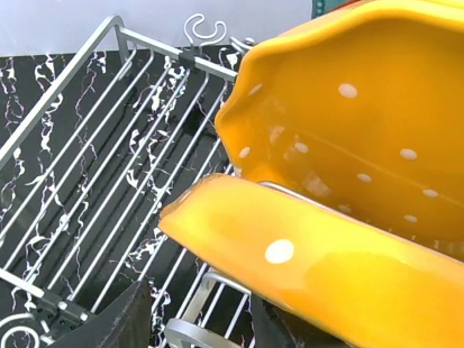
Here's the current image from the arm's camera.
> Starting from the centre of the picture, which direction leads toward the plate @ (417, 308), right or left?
right
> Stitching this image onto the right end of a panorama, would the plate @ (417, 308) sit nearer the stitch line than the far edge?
no
